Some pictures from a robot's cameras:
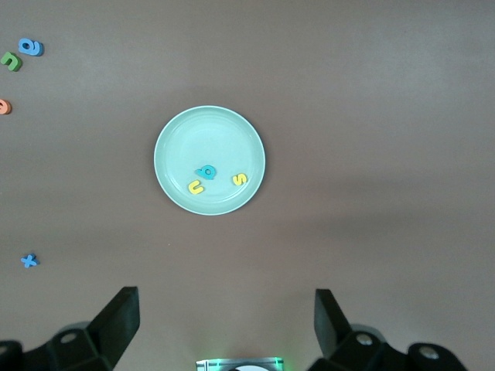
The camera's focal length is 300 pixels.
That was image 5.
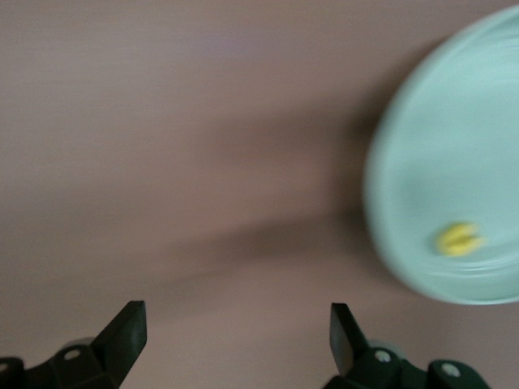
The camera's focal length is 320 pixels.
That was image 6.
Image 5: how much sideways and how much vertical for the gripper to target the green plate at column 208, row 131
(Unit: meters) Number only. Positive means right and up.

-0.060, 0.114

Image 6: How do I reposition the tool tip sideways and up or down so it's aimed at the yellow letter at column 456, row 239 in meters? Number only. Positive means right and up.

0.157, 0.019

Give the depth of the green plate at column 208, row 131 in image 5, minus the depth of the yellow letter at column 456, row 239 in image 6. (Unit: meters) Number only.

0.310

